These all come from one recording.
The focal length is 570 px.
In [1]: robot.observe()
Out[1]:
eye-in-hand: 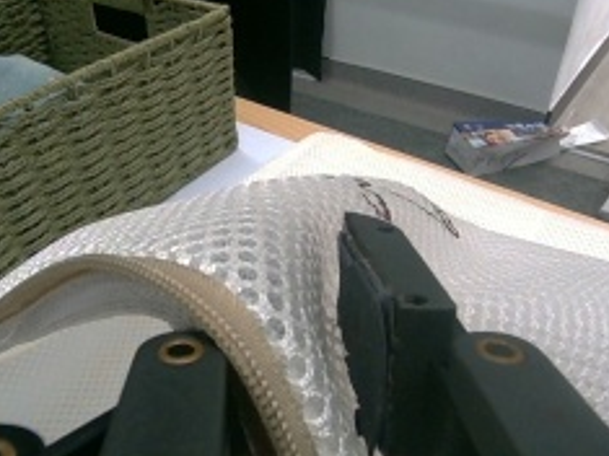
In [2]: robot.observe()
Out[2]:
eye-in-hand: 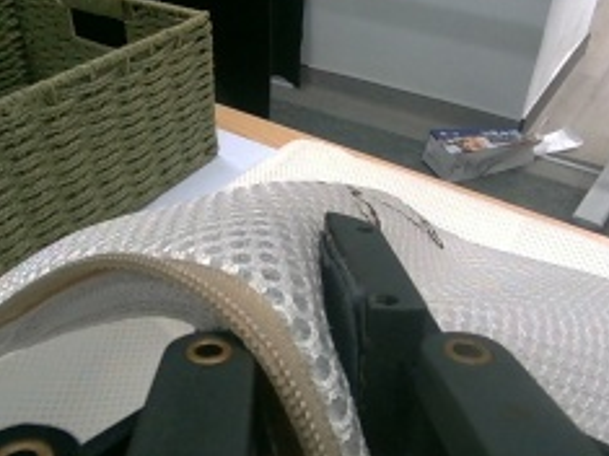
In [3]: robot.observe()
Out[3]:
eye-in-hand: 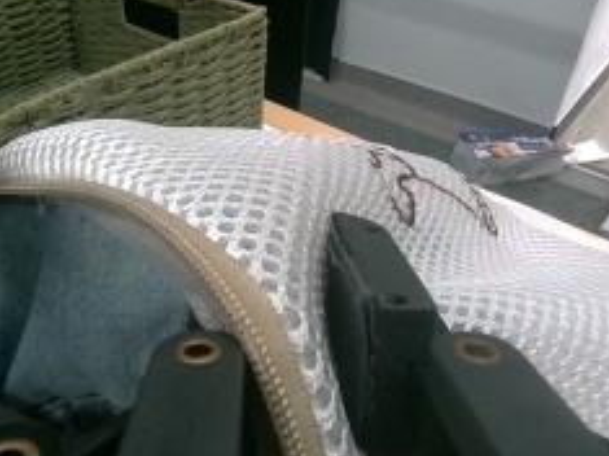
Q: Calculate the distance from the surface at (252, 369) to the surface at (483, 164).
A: 1.443 meters
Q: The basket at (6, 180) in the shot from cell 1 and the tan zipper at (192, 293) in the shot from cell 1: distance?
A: 0.267 meters
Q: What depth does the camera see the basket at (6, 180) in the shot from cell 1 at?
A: 0.300 meters
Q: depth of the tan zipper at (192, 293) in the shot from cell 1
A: 0.082 meters
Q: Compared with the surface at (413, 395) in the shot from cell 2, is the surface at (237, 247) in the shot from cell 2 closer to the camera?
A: no
